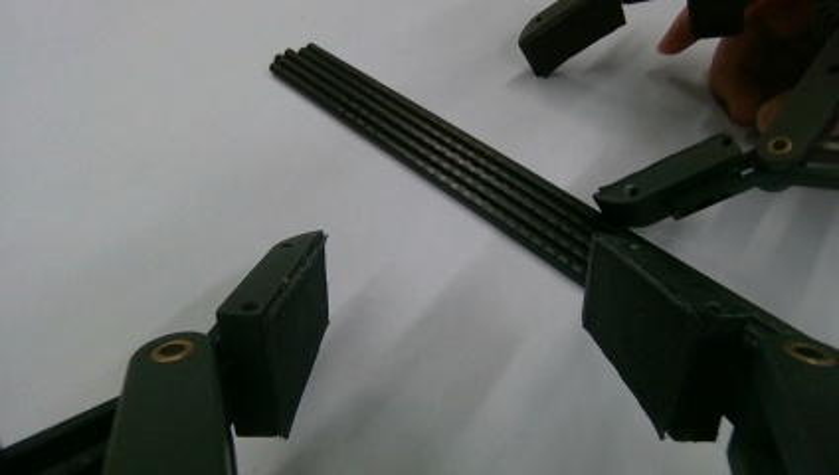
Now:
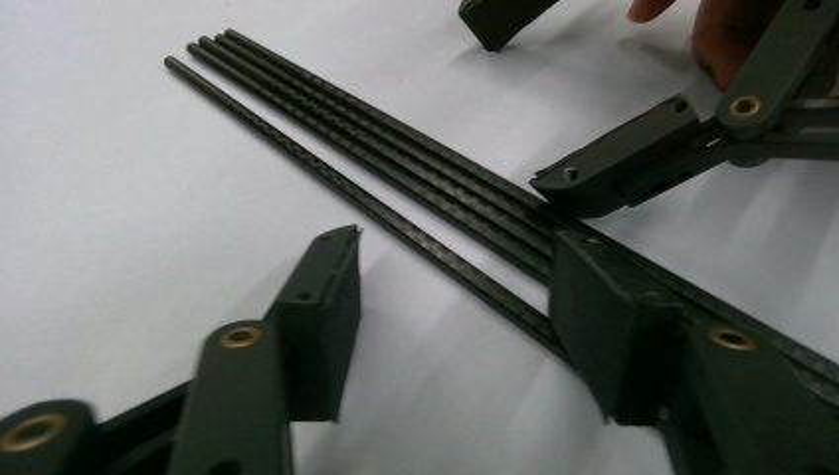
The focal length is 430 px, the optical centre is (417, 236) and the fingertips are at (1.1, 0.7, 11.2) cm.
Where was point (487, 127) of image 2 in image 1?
[541, 145]
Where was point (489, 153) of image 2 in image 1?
[546, 167]
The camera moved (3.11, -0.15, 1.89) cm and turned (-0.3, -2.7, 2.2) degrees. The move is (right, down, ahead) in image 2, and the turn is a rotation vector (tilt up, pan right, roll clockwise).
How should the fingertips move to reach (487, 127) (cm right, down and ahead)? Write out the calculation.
Same point in image 1: (541, 145)
Lens distortion: small
With the camera's turn undone = (541, 145) rotated by (0.3, 2.7, -2.2) degrees = (560, 136)
Shift in x = 560 − 487 = 73 px
Pixels from centre = 560 − 417 = 143 px
Depth = (focal length × move right − pixels from centre × move ahead) / shift = (430 × 3.11 − 143 × 1.89) / 73 = (1337.3 − 270.27) / 73 = 1067.03 / 73 = 14.6 cm
Right of the camera = (x − centre x) × depth / focal length = (487 − 417) × 14.6 / 430 = 2.4 cm
Down from the camera = (y − centre y) × depth / focal length = (127 − 236) × 14.6 / 430 = -3.7 cm
From the fingertips = (right, down, depth) − fingertips = (2.4, -3.7, 14.6) − (1.1, 0.7, 11.2) = (1.3, -4.4, 3.4) cm
Between the fingers? no
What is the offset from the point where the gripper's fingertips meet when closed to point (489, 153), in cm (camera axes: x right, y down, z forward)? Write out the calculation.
Same point in image 1: (546, 167)
Lens distortion: small
With the camera's turn undone = (546, 167) rotated by (0.3, 2.7, -2.2) degrees = (566, 158)
Shift in x = 566 − 489 = 77 px
Pixels from centre = 566 − 417 = 149 px
Depth = (focal length × move right − pixels from centre × move ahead) / shift = (430 × 3.11 − 149 × 1.89) / 77 = (1337.3 − 281.61) / 77 = 1055.69 / 77 = 13.7 cm
Right of the camera = (x − centre x) × depth / focal length = (489 − 417) × 13.7 / 430 = 2.3 cm
Down from the camera = (y − centre y) × depth / focal length = (153 − 236) × 13.7 / 430 = -2.6 cm
From the fingertips = (right, down, depth) − fingertips = (2.3, -2.6, 13.7) − (1.1, 0.7, 11.2) = (1.2, -3.3, 2.5) cm
Between the fingers? no
